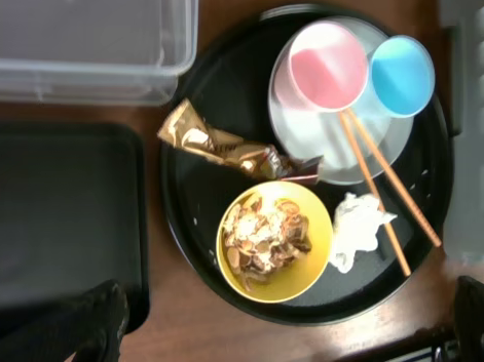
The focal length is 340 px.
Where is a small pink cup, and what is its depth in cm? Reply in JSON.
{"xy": [322, 76], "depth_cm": 33.3}
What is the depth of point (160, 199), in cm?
33.3
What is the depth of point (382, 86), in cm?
34.3
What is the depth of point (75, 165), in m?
0.305
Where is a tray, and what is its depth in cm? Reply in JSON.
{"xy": [223, 84], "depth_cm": 35.0}
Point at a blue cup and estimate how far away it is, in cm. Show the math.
Location: (397, 95)
Endpoints: (387, 116), (414, 39)
Apparent size = sqrt((414 - 387)^2 + (116 - 39)^2) = 82 px
Physical size ≈ 7.9 cm
Depth = focal length * physical size / apparent size = 340 * 7.9 / 82 = 32.8 cm
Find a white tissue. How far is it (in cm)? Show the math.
Location: (360, 218)
Endpoints: (333, 264), (375, 198)
Apparent size = sqrt((375 - 333)^2 + (264 - 198)^2) = 78 px
Physical size ≈ 8.8 cm
Depth = focal length * physical size / apparent size = 340 * 8.8 / 78 = 38.4 cm
